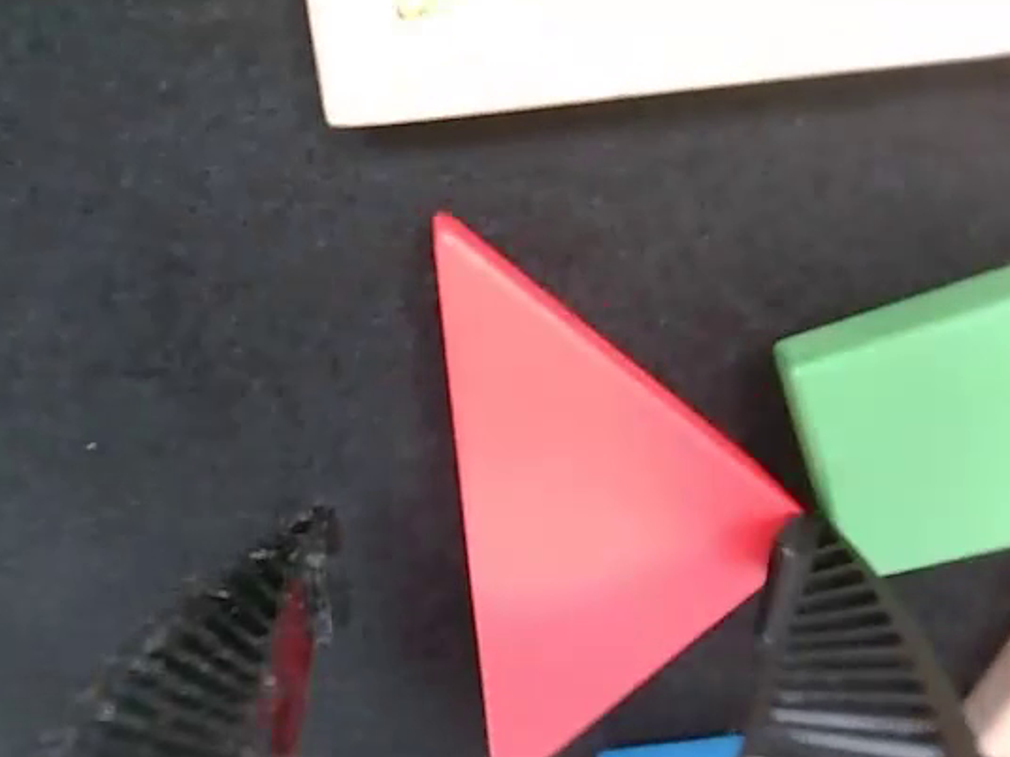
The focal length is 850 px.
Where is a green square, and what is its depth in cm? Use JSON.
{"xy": [905, 390], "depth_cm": 10.2}
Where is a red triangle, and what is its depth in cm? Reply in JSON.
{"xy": [620, 526], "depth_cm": 11.9}
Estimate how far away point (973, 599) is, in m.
0.126
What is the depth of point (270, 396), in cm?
12.7
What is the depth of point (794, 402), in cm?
10.7
